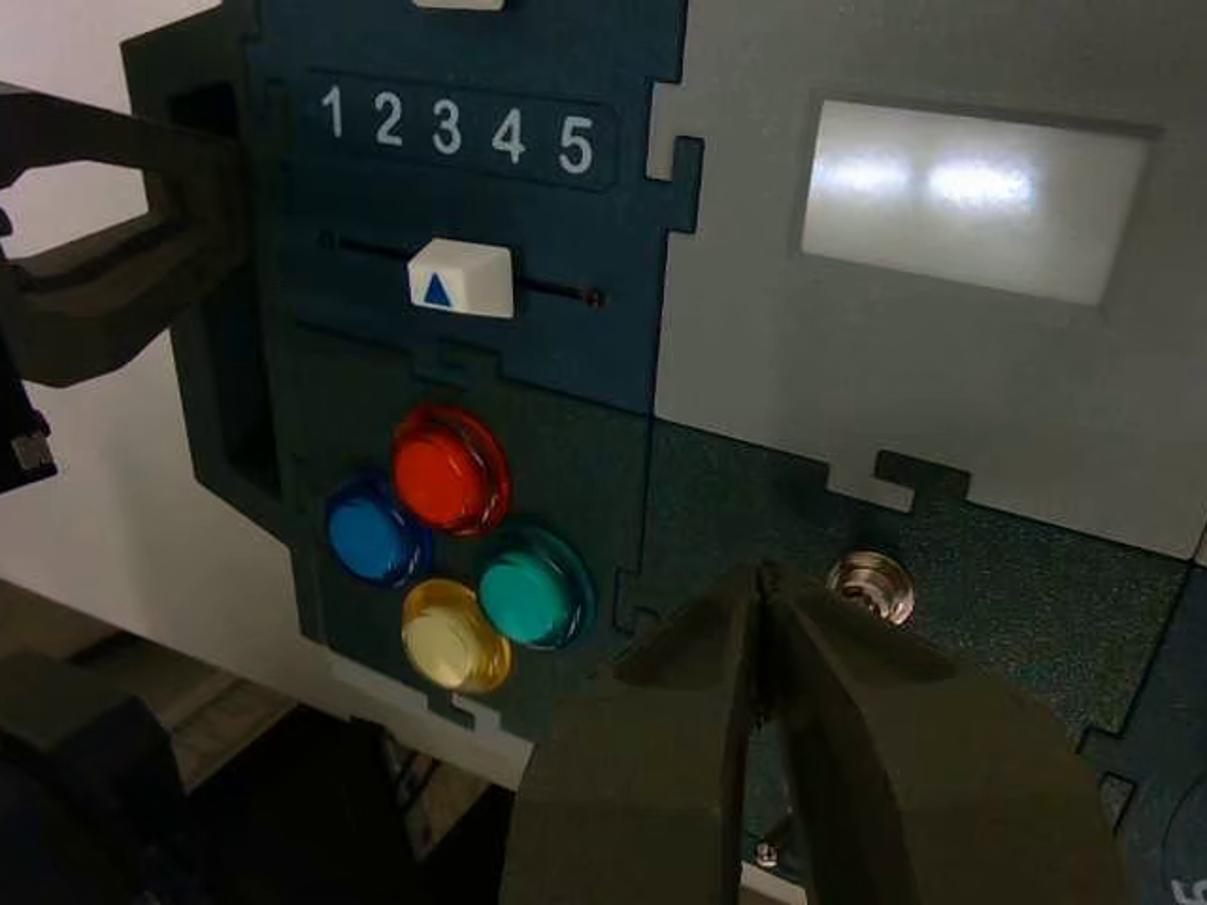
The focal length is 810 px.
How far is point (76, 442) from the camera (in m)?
0.400
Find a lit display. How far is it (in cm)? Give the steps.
Pixel: (975, 198)
Opposite edges: (809, 166), (1124, 224)
Apparent size = √((1124 − 809)² + (224 − 166)²) = 320 px
Actual size ≈ 5.1 cm
Distance from the camera = focal length × actual size ÷ apparent size = 810 × 5.1 ÷ 320 = 12.9 cm
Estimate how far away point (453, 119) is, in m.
0.161
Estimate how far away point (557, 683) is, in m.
0.203
